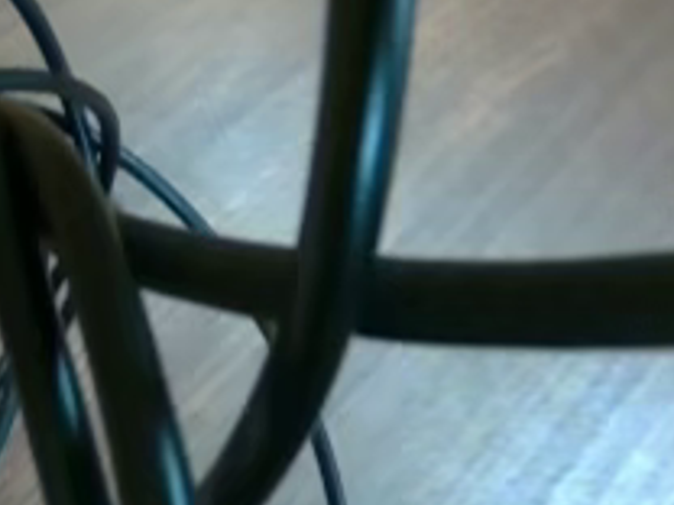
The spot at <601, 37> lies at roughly thirty-six centimetres from the camera.
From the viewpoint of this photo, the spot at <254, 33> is twenty-eight centimetres away.
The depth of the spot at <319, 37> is twenty-nine centimetres.
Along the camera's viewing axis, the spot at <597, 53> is thirty-six centimetres out.
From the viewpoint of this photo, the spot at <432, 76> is thirty-one centimetres away.
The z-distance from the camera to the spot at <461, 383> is twenty-nine centimetres.
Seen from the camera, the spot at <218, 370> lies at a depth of twenty-five centimetres.
